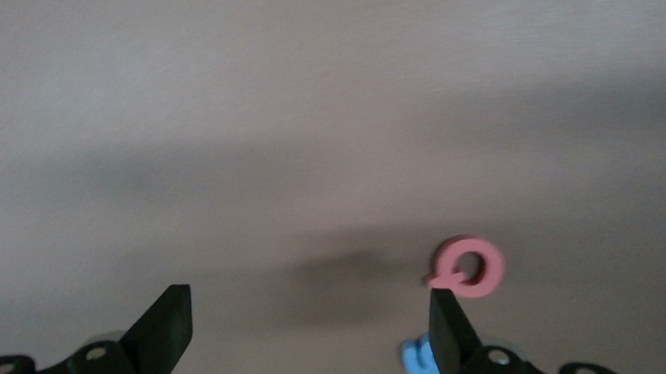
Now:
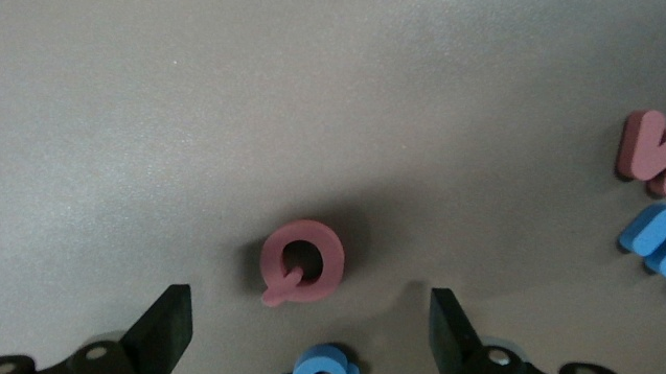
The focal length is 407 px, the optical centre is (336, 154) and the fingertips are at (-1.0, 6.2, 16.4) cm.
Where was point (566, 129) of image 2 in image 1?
out of view
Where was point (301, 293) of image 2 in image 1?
[462, 289]
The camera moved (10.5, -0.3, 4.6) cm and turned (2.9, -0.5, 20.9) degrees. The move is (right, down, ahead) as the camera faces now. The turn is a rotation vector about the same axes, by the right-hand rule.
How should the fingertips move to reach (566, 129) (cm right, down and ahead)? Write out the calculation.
In image 1: out of view, so can't triangulate
Depth ≈ 15.3 cm
Right of the camera = (x − centre x) × depth / focal length = (566 − 336) × 15.3 / 407 = 8.6 cm
Down from the camera = (y − centre y) × depth / focal length = (129 − 154) × 15.3 / 407 = -0.9 cm
Offset = (right, down, depth) − fingertips = (8.6, -0.9, 15.3) − (-1.0, 6.2, 16.4) = (9.6, -7.1, -1.1) cm
Between the fingers? no
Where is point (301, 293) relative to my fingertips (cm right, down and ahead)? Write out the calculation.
In image 1: (462, 289)
Lens distortion: small
With the camera's turn undone = (462, 289) rotated by (-2.9, 0.5, -20.9) degrees = (512, 256)
Parallax in x = 512 − 301 = 211 px
Pixels from centre = 512 − 336 = 176 px
Depth = (focal length × move right − pixels from centre × move ahead) / parallax = (407 × 10.5 − 176 × 4.6) / 211 = (4273.5 − 809.6) / 211 = 3463.9 / 211 = 16.4 cm
Right of the camera = (x − centre x) × depth / focal length = (301 − 336) × 16.4 / 407 = -1.4 cm
Down from the camera = (y − centre y) × depth / focal length = (293 − 154) × 16.4 / 407 = 5.6 cm
Offset = (right, down, depth) − fingertips = (-1.4, 5.6, 16.4) − (-1.0, 6.2, 16.4) = (-0.4, -0.6, 0.0) cm
Between the fingers? yes
